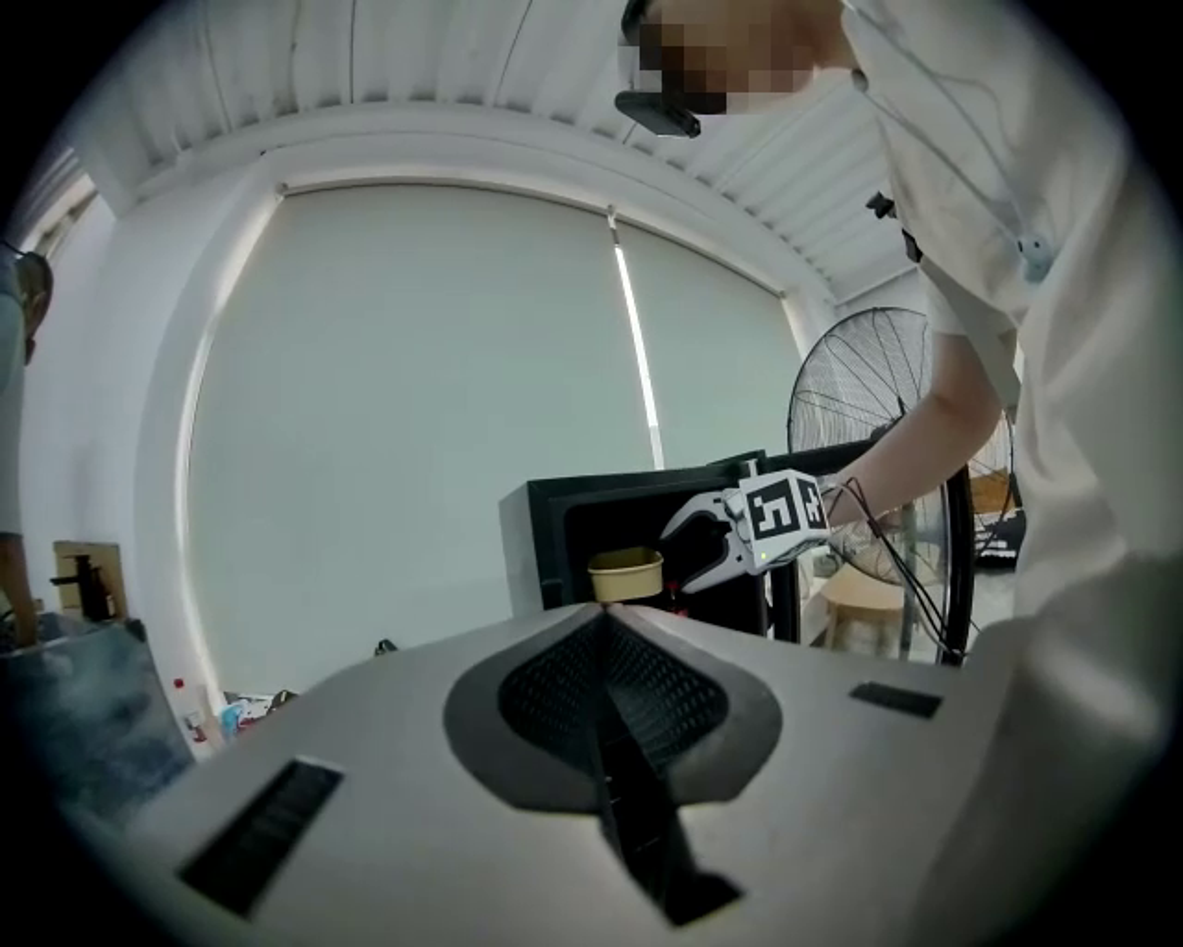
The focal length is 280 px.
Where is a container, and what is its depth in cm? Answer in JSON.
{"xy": [627, 576], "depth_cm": 37.1}
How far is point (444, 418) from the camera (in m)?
0.805
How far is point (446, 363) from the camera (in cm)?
82.2
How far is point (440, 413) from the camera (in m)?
0.800
